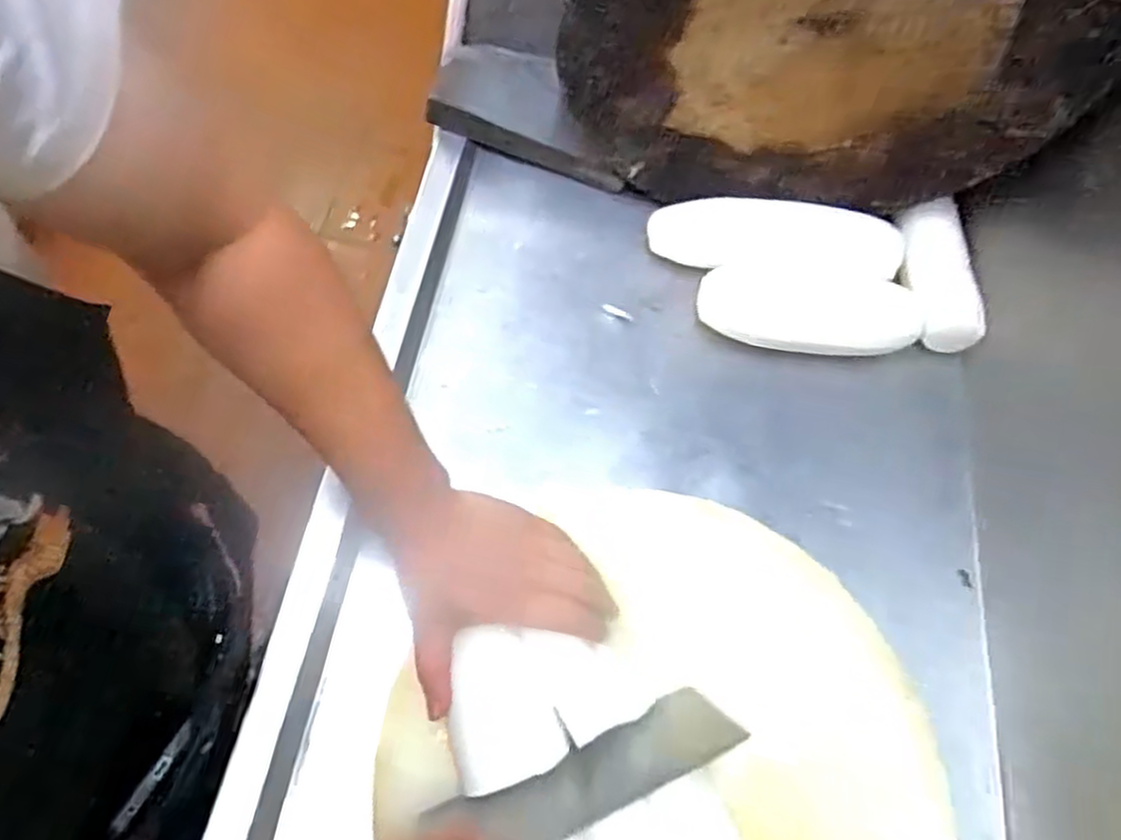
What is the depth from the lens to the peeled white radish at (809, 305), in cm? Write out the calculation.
Edge pixels: (696, 299), (923, 321)
Physical size across the line of sight ≈ 21.7 cm
Apparent size = √((923 − 696)² + (321 − 299)²) = 228 px
Focal length ≈ 740 px
Depth = focal length × physical size / apparent size = 740 × 21.7 / 228 = 70.4 cm
